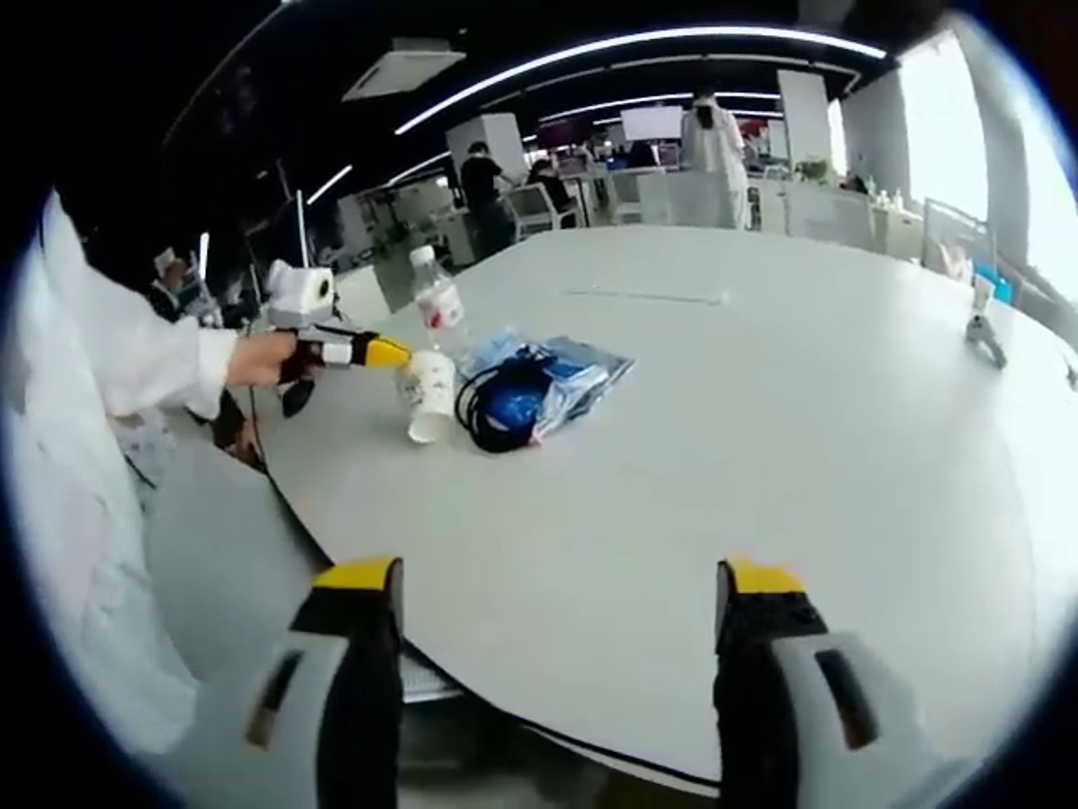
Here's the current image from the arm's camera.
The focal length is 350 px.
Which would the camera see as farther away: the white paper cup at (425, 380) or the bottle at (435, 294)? The bottle
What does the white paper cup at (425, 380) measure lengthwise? 4.0 in
